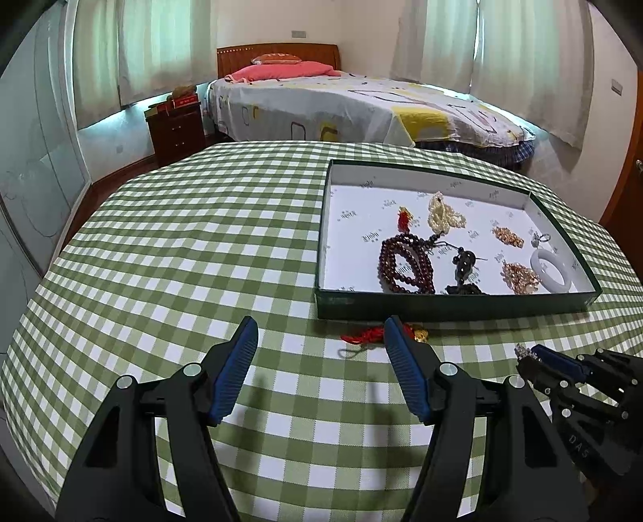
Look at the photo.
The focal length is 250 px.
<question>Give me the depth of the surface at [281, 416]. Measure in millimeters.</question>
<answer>126</answer>
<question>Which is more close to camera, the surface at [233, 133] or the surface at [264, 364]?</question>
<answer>surface at [264, 364]</answer>
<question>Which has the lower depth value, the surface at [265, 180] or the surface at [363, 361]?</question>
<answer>surface at [363, 361]</answer>
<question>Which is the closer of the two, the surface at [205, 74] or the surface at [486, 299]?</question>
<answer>surface at [486, 299]</answer>
